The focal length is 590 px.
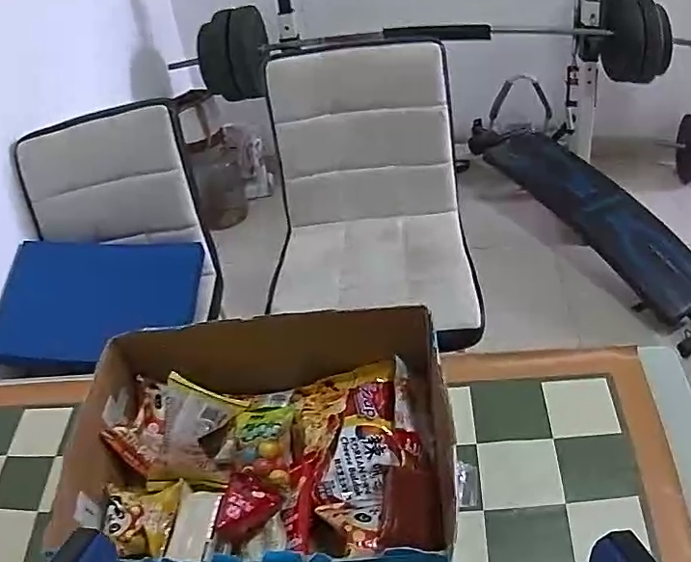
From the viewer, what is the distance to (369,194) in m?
1.534

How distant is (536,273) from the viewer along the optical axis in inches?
77.48

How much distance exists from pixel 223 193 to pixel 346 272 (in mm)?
1205

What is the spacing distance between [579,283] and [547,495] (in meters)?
1.544

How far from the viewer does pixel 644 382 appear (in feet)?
1.897

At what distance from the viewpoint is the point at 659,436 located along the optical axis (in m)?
0.524

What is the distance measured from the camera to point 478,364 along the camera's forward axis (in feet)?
2.052

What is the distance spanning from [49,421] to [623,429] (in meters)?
0.646

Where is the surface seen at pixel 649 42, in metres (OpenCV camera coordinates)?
(0.975, -0.813, 1.642)

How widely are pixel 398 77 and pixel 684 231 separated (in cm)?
141.8

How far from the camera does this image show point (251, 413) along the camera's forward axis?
23.35 inches

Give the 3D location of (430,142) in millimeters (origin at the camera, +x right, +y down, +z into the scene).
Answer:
(207, -347, 1426)

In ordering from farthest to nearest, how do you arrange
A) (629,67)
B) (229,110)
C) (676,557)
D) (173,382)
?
(229,110), (629,67), (173,382), (676,557)

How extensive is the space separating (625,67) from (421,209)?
968 mm

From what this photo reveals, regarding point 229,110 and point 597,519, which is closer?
point 597,519

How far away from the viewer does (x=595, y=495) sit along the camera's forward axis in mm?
487

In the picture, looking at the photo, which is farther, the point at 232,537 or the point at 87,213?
the point at 87,213

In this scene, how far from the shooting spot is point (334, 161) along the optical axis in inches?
58.89

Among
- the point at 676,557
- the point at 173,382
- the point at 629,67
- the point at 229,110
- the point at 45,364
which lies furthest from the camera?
the point at 229,110

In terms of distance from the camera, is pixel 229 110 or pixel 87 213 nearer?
pixel 87 213

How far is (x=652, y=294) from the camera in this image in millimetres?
1616

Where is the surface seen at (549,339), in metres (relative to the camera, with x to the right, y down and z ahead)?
(0.626, 0.169, 1.726)

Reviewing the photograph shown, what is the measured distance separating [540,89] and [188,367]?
2.096 m
